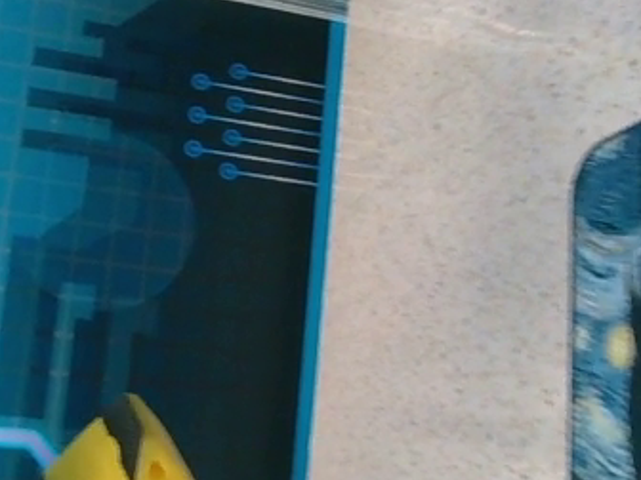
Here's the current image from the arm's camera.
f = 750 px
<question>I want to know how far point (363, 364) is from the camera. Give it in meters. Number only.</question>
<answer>0.581</answer>
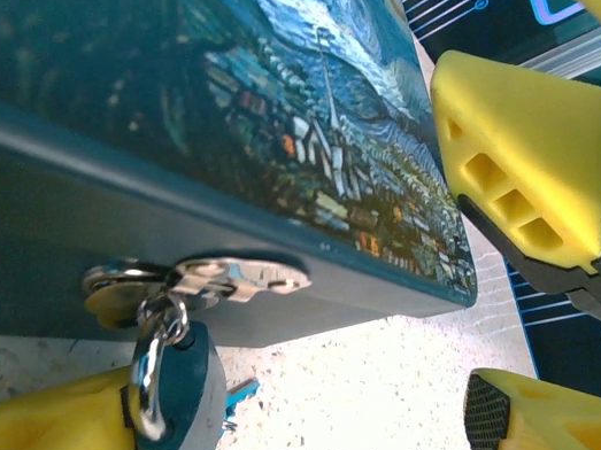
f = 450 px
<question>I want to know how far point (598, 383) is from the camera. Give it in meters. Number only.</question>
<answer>0.544</answer>
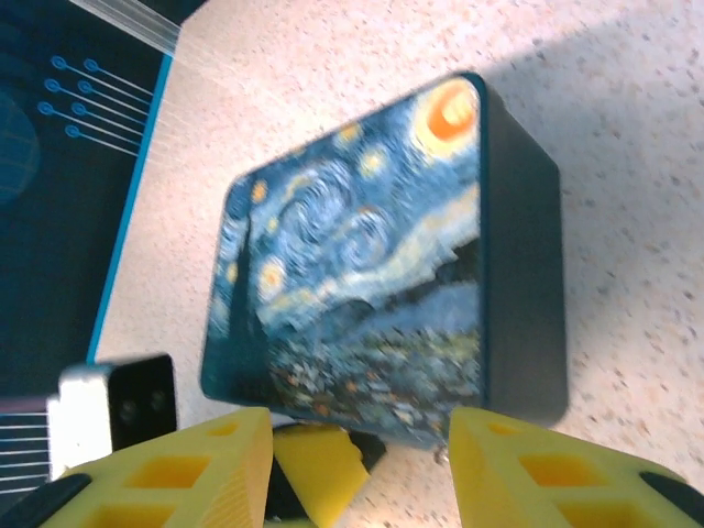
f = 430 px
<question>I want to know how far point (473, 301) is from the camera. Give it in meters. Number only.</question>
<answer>0.131</answer>
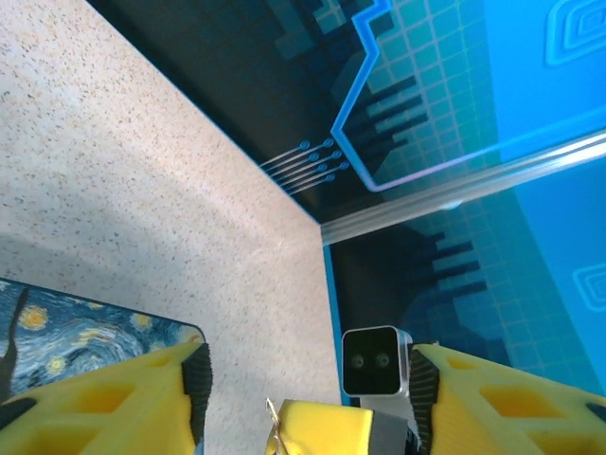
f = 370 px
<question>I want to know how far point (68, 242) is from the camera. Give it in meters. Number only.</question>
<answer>0.298</answer>
